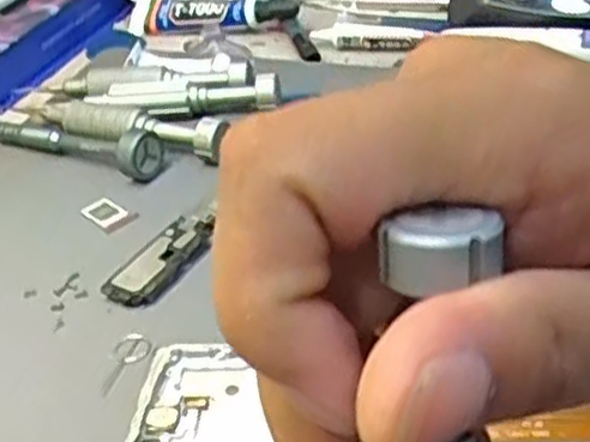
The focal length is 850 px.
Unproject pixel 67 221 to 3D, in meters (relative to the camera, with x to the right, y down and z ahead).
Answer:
(-0.084, 0.000, 0.321)

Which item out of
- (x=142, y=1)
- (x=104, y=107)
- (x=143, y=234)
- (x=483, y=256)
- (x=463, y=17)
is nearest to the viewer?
(x=483, y=256)

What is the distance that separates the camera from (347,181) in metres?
0.110

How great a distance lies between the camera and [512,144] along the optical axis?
4.43 inches

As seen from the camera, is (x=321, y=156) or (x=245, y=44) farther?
(x=245, y=44)

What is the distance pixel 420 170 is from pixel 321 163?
0.044 ft

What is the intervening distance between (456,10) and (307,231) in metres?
0.337

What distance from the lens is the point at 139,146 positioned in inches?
13.20

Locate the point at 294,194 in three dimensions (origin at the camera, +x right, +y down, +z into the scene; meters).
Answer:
(0.000, -0.003, 0.110)

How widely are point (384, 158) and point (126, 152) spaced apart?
23.3cm

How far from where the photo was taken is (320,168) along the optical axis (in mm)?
110

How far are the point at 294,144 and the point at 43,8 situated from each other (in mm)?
360

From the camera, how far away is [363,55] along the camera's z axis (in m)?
0.420

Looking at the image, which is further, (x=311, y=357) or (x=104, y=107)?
(x=104, y=107)

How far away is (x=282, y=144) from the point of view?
11.1 centimetres

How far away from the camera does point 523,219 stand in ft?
0.384

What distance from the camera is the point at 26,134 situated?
1.195ft

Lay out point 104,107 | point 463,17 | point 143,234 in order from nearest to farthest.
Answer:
point 143,234, point 104,107, point 463,17

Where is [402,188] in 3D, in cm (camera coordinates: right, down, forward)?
(1.4, -0.4, 11.3)

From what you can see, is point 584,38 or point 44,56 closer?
point 584,38

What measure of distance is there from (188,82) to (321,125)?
10.80 inches

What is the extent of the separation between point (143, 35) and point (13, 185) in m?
0.149

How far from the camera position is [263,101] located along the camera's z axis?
0.364 m
